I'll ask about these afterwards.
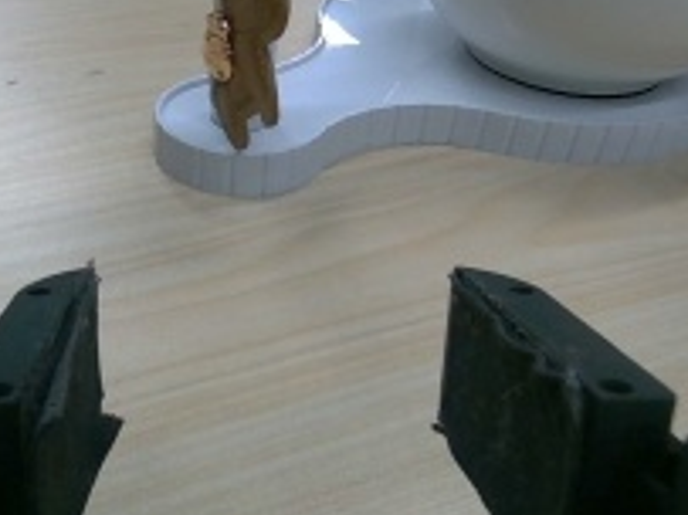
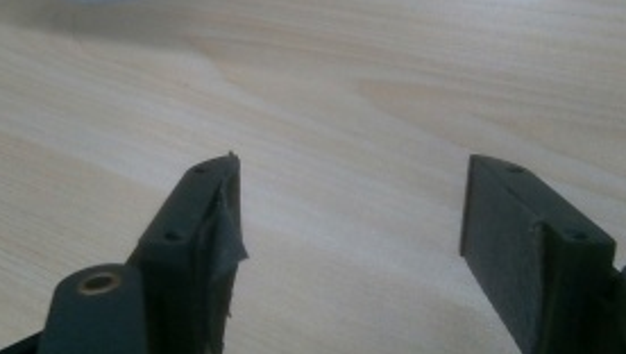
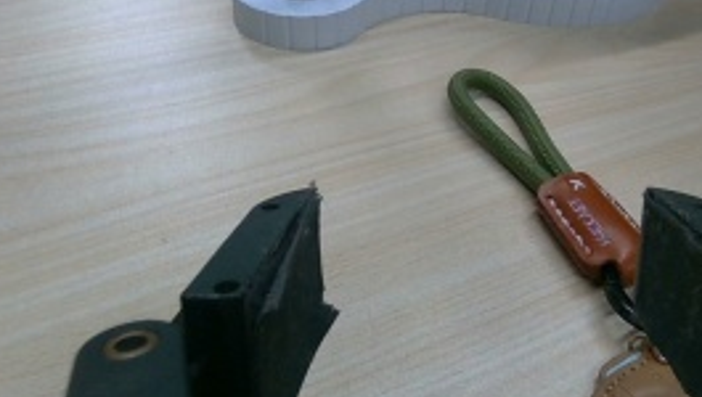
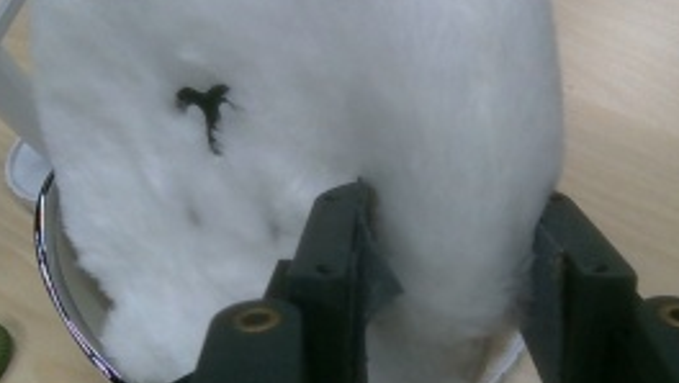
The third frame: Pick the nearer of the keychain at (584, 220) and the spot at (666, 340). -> The spot at (666, 340), by the look of it.
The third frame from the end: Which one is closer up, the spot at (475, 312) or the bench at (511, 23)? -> The spot at (475, 312) is nearer.
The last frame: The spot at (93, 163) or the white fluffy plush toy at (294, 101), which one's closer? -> The white fluffy plush toy at (294, 101).
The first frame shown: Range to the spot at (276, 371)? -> Approximately 174 millimeters.
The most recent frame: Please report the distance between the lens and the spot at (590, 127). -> About 256 millimeters from the camera.
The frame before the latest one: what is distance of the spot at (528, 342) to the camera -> It's roughly 145 millimeters from the lens.
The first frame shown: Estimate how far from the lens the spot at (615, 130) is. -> It's about 271 millimeters away.
